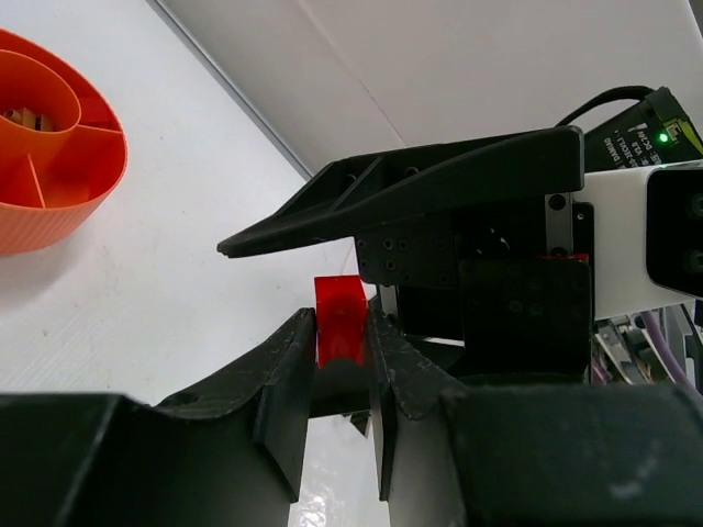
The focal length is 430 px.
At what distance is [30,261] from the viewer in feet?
1.131

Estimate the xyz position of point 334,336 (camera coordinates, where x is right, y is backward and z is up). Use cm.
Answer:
(-0.7, -14.5, -2.3)

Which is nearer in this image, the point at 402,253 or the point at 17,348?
the point at 402,253

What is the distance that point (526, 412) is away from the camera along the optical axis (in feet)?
0.106

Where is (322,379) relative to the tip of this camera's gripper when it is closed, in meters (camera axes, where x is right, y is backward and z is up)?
(-0.006, -0.013, -0.025)

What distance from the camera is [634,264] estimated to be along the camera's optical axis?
0.157m

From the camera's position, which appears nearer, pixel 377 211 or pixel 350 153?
pixel 377 211

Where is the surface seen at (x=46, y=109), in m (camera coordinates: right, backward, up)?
(-0.224, -0.309, 0.117)

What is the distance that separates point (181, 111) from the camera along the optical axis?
549mm

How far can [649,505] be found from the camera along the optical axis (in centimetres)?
2.8

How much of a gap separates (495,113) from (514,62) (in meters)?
0.076

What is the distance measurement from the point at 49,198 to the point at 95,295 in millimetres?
89

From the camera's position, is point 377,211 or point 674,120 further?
point 674,120

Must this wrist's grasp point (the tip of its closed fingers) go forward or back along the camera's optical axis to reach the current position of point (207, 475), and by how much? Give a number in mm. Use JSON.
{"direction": "back", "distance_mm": 94}

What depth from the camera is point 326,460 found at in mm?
498

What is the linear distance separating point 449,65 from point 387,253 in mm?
538

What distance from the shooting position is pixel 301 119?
724mm

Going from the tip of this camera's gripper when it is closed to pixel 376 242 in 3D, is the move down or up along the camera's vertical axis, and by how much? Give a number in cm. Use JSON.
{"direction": "up", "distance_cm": 2.9}

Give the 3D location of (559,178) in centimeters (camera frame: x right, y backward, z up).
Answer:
(6.7, -13.9, 3.0)

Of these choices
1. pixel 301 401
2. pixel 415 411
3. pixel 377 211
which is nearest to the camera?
pixel 415 411

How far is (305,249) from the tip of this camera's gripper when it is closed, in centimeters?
49.0

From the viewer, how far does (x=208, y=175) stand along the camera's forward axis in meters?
0.541

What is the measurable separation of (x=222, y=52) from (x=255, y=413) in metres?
0.740

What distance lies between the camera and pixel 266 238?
136 mm

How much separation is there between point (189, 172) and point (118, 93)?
0.113 meters

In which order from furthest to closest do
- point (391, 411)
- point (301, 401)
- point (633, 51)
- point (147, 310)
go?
1. point (633, 51)
2. point (147, 310)
3. point (301, 401)
4. point (391, 411)

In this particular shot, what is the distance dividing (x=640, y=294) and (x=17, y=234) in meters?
0.368
